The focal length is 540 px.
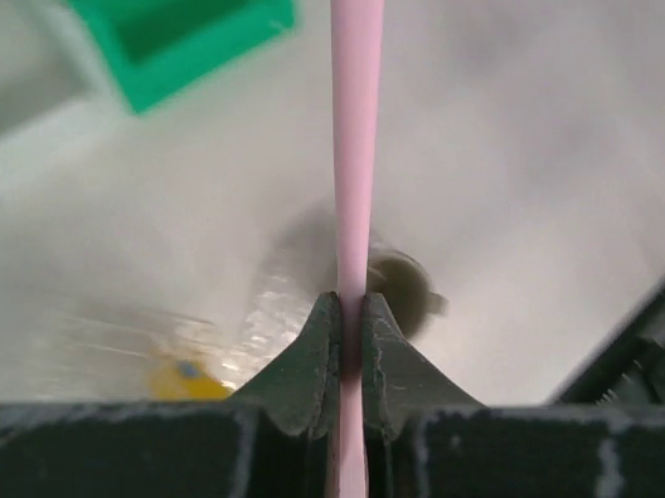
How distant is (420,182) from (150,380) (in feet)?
0.773

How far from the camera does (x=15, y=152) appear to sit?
28.1cm

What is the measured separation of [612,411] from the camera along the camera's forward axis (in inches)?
1.31

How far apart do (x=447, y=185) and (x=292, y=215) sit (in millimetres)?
128

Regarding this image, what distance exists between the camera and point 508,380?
1.468 feet

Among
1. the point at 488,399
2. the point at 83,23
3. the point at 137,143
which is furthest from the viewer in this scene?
the point at 488,399

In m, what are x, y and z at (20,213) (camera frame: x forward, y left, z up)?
(0.324, 0.182, 0.021)

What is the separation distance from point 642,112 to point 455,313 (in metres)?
0.274

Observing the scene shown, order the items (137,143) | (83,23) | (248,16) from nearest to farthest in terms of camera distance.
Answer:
1. (83,23)
2. (248,16)
3. (137,143)

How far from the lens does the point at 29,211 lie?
32.6cm

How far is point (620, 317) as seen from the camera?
48.9cm

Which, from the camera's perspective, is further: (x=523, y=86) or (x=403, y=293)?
(x=523, y=86)

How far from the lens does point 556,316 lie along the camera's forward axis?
463 mm

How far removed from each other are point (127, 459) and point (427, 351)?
0.401 metres

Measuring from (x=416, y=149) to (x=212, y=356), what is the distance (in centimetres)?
21.2

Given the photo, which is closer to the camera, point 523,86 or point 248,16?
point 248,16

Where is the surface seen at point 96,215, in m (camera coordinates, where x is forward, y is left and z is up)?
(0.338, 0.144, 0.021)

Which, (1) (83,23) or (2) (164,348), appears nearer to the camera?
(1) (83,23)

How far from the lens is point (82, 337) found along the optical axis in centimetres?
33.7

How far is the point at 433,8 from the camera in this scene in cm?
41.3

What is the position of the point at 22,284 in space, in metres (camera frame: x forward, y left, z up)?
(0.326, 0.182, -0.021)

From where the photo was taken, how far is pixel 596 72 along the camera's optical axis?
1.543 ft

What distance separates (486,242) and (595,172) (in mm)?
132
